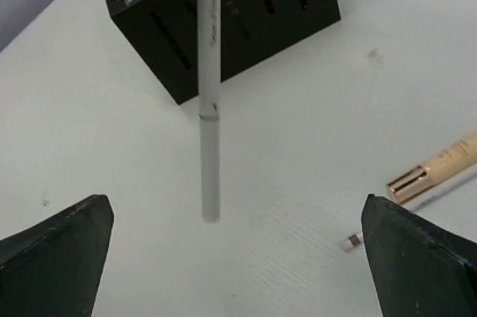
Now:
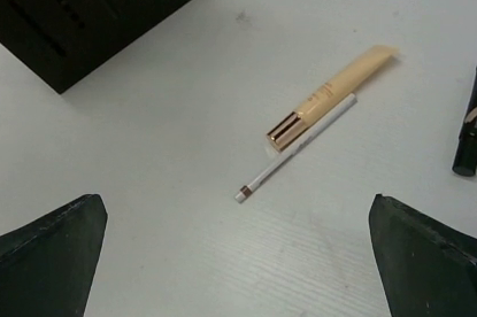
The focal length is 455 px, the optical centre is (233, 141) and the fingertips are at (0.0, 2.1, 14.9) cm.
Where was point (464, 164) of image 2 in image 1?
out of view
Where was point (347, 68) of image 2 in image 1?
out of view
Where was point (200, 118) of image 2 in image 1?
[317, 154]
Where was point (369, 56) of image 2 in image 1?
out of view
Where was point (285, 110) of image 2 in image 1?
[411, 163]
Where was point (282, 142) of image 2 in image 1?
[402, 196]
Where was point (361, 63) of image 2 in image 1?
out of view
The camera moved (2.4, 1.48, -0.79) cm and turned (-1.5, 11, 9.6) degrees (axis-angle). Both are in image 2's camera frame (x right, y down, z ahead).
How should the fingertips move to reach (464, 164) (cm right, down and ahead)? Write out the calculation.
Match in image 1: out of view, so can't triangulate
Depth ~ 30.8 cm
Right of the camera ~ 15.8 cm
Down from the camera ~ 1.6 cm
Offset = (right, down, depth) - fingertips = (15.8, 1.6, 30.8) - (0.0, 2.1, 14.9) = (15.8, -0.5, 15.9) cm
Between the fingers? no
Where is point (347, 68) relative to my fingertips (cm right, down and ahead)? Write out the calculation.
Match in image 1: out of view, so can't triangulate
Depth ~ 36.7 cm
Right of the camera = (x - centre x) * depth / focal length = (347 - 233) * 36.7 / 455 = 9.2 cm
Down from the camera = (y - centre y) * depth / focal length = (68 - 141) * 36.7 / 455 = -5.9 cm
Offset = (right, down, depth) - fingertips = (9.2, -5.9, 36.7) - (0.0, 2.1, 14.9) = (9.2, -8.0, 21.8) cm
Between the fingers? no
